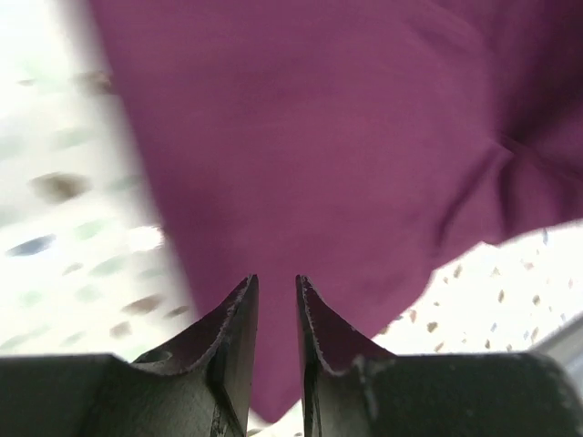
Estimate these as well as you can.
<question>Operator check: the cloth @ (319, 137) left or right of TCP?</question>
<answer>Right.</answer>
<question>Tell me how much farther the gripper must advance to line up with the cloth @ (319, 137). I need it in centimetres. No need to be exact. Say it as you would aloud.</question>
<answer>Ten centimetres.</answer>
